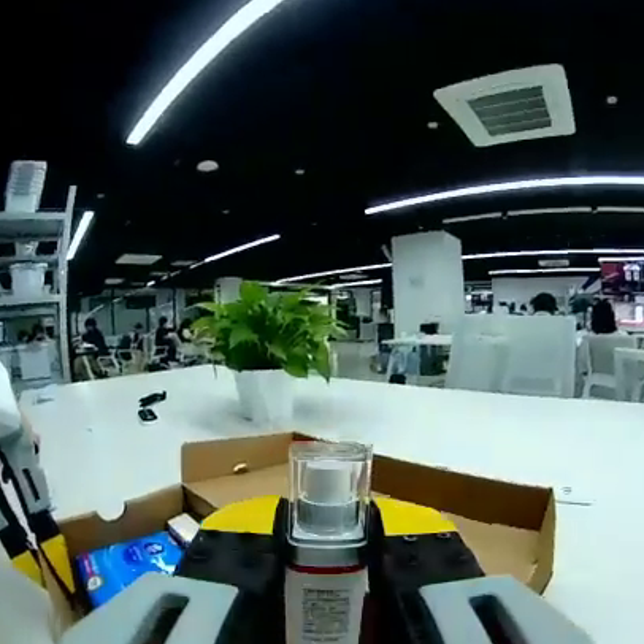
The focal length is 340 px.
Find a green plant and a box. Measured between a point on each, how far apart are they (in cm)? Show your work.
Green plant: pixel (265, 330), depth ≈ 75.2 cm
Box: pixel (505, 521), depth ≈ 23.0 cm
Gap across the image ≈ 33.6 cm
Depth gap = 75.2 - 23.0 = 52.2 cm
Straight-line distance = sqrt(gap across the image^2 + depth gap^2) = sqrt(33.6^2 + 52.2^2) = 62.1 cm
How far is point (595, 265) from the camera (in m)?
4.106
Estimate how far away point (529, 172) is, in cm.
263.8
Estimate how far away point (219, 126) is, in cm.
234.4
